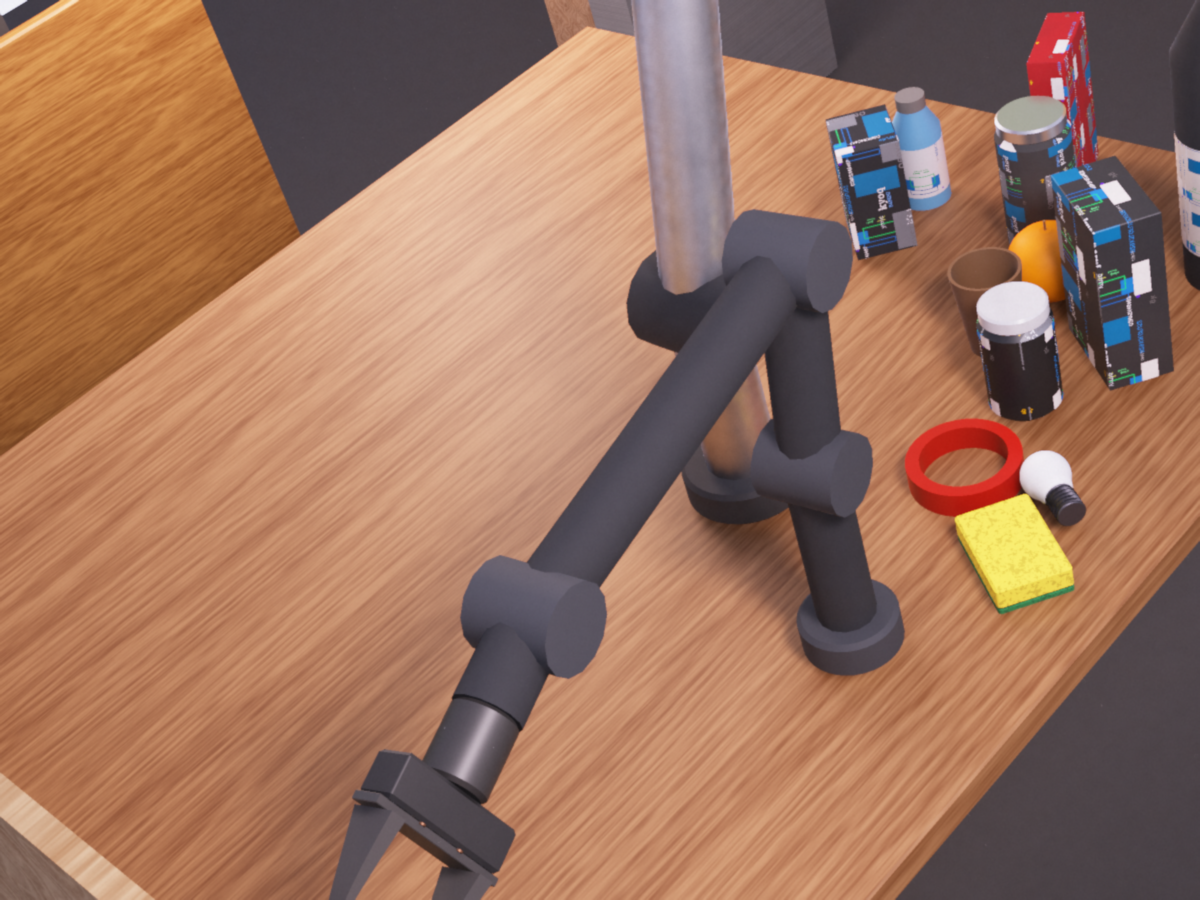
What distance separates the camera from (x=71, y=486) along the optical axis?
1950mm

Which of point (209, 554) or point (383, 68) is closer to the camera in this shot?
point (209, 554)

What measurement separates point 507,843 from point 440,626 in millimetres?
520

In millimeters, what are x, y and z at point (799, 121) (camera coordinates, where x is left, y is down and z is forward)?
(-228, -375, 2139)

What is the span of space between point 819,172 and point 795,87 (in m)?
0.197

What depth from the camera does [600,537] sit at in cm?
117.8

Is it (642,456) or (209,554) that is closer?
(642,456)

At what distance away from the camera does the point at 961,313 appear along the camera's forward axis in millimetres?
1711

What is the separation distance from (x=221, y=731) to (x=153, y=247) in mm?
1664

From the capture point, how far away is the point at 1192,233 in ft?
5.552

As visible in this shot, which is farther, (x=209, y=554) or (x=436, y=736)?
(x=209, y=554)

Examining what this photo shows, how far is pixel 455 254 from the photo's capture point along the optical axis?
210.8 cm

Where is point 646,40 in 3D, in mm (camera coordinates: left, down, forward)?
(-35, -310, 1421)

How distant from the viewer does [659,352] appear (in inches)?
73.54

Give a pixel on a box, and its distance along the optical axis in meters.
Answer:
(1114, 271), 1.576 meters

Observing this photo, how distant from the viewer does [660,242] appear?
4.959 ft

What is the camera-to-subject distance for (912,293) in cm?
183.6

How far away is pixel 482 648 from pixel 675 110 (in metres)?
0.496
